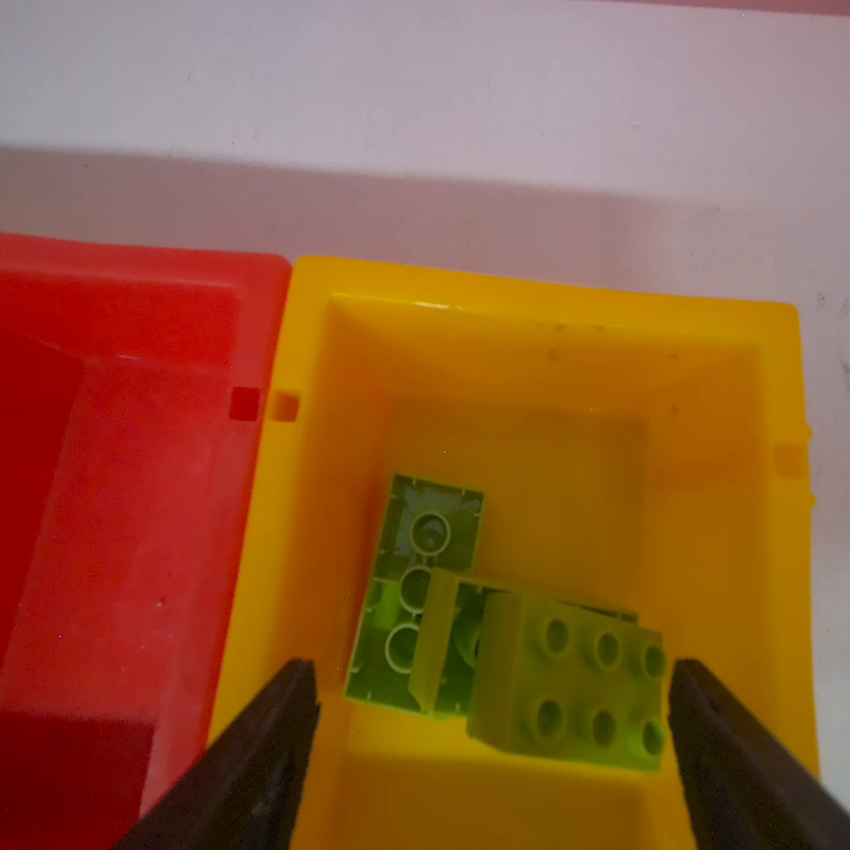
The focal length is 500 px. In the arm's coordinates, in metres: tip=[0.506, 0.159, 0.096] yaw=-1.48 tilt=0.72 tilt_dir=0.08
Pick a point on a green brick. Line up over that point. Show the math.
Green brick: pixel (569, 673)
Going straight down, the gripper lands at: (495, 662)
Error right in the image ≈ 0.018 m
Error up in the image ≈ -0.003 m
Image right, in the arm's axes = (cos(yaw), sin(yaw)) = (cos(-1.48), sin(-1.48)) = (0.091, -0.996)
Image up, in the arm's axes = (-sin(yaw), cos(yaw)) = (0.996, 0.091)
Move = error right * image right + error up * image up = 0.018 * (0.091, -0.996) + (-0.003) * (0.996, 0.091) = (-0.001, -0.018) m
New position = tip + move = (0.506, 0.159) + (-0.001, -0.018) = (0.505, 0.141) m
Distance to move = sqrt((-0.001)^2 + (-0.018)^2) = 0.018 m
Lined up to begin with (within 0.02 m)? 0.018 < 0.02, so yes
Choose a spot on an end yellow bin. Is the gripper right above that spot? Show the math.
End yellow bin: pixel (609, 409)
Going straight down, the gripper lands at: (495, 662)
Error right in the image ≈ 0.040 m
Error up in the image ≈ 0.070 m
Image right, in the arm's axes = (cos(yaw), sin(yaw)) = (cos(-1.48), sin(-1.48)) = (0.091, -0.996)
Image up, in the arm's axes = (-sin(yaw), cos(yaw)) = (0.996, 0.091)
Move = error right * image right + error up * image up = 0.040 * (0.091, -0.996) + 0.070 * (0.996, 0.091) = (0.073, -0.033) m
New position = tip + move = (0.506, 0.159) + (0.073, -0.033) = (0.579, 0.126) m
Distance to move = sqrt(0.073^2 + (-0.033)^2) = 0.080 m
Lined up (within 0.02 m)? 0.080 >= 0.02, so no
